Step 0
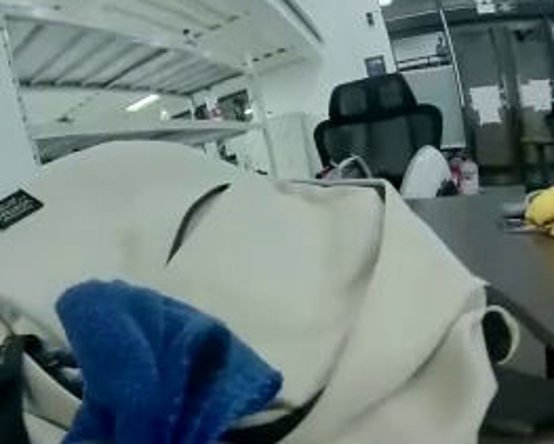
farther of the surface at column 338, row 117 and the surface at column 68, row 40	the surface at column 338, row 117
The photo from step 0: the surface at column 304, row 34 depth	164 inches
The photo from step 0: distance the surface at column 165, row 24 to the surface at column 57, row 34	105 inches
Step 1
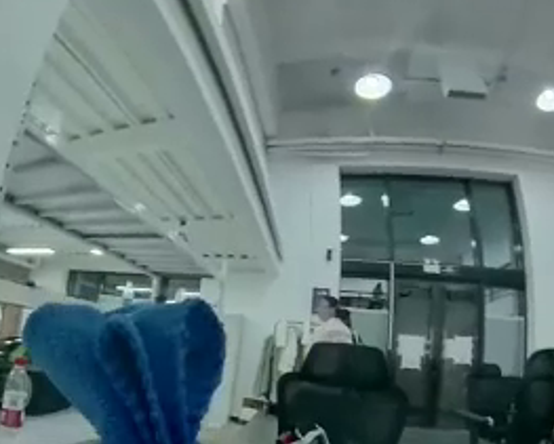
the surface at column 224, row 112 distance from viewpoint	84 inches
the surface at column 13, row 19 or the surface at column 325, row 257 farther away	the surface at column 325, row 257
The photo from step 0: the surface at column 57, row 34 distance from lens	38 inches
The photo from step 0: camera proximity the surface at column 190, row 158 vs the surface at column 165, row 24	the surface at column 190, row 158
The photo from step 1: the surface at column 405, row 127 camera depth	246 inches
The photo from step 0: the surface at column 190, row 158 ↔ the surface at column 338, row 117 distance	49 inches
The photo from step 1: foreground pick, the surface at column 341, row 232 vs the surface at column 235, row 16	the surface at column 235, row 16
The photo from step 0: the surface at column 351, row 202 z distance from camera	11 inches
